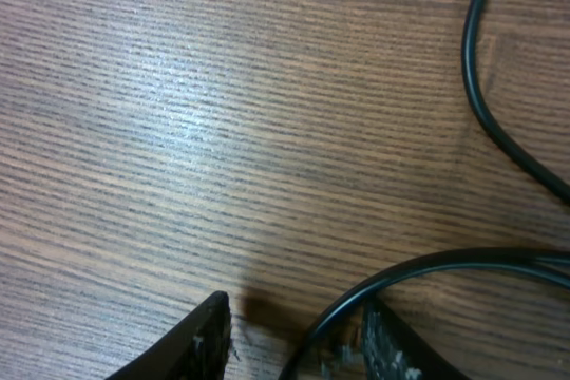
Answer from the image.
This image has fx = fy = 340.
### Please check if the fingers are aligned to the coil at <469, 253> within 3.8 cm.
No.

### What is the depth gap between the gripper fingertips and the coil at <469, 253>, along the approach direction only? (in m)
Roughly 0.007 m.

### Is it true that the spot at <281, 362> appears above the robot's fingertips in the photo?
No.

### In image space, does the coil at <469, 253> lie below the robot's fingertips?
No.

